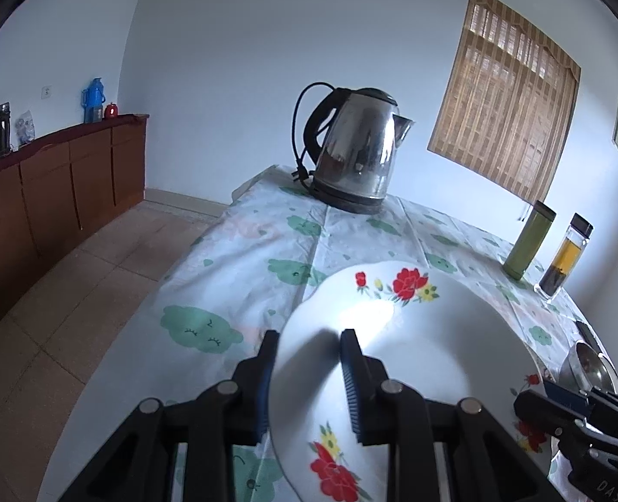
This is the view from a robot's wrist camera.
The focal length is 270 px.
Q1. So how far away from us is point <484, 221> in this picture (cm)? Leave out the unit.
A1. 174.9

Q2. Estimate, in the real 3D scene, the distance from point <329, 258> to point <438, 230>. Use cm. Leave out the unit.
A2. 35.9

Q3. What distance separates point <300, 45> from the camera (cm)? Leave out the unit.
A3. 135.4

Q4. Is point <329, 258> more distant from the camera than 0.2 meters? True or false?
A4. true

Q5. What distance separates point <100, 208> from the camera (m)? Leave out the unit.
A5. 1.496

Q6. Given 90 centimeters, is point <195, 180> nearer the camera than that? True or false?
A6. false

